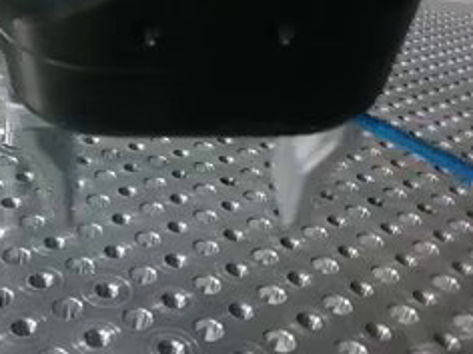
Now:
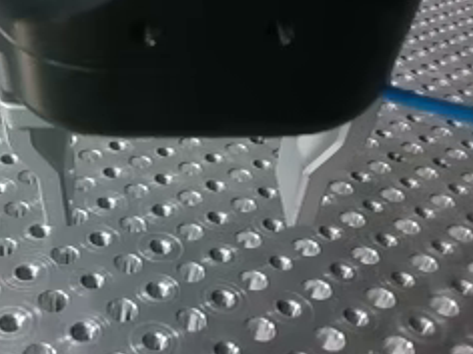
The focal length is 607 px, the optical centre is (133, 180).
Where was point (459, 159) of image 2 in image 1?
[433, 182]
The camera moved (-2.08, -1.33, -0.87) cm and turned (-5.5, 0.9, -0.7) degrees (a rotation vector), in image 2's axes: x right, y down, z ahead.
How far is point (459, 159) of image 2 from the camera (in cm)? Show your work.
Match in image 1: (433, 182)
Lens distortion: small
Without the rotation = (433, 182) rotated by (5.5, -0.9, 0.7) degrees = (423, 127)
Shift in x = 423 - 459 = -36 px
Pixels from centre = 423 - 133 = 290 px
Depth = (focal length * move right - pixels from centre * move ahead) / shift = (607 * (-2.08) - 290 * (-0.87)) / (-36) = (-1262.56 - (-252.3)) / (-36) = -1010.26 / (-36) = 28.1 cm
